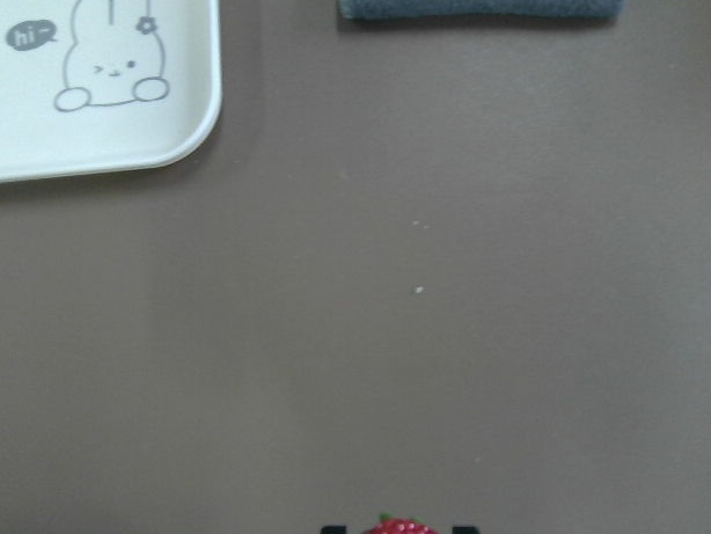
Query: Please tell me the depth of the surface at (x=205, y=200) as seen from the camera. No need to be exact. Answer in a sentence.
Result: The surface at (x=205, y=200) appears at a camera distance of 25 centimetres.
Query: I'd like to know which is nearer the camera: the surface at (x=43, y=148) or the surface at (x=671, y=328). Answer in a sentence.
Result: Looking at the surface at (x=43, y=148) and the surface at (x=671, y=328), what sits nearer the lens is the surface at (x=671, y=328).
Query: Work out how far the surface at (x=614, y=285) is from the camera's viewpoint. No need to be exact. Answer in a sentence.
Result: The distance between the lens and the surface at (x=614, y=285) is 22 centimetres.
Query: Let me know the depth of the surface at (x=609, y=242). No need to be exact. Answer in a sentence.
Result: By my estimate, the surface at (x=609, y=242) is 22 centimetres from the camera.
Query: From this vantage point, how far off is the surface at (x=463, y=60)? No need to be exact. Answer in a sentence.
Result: The estimated depth of the surface at (x=463, y=60) from the camera is 24 centimetres.
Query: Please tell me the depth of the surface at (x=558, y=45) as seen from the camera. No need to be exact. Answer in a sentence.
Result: From the viewpoint of this photo, the surface at (x=558, y=45) is 24 centimetres away.
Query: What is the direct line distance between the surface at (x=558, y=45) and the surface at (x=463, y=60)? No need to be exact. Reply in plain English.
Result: Straight-line distance, the surface at (x=558, y=45) to the surface at (x=463, y=60): 4 centimetres.
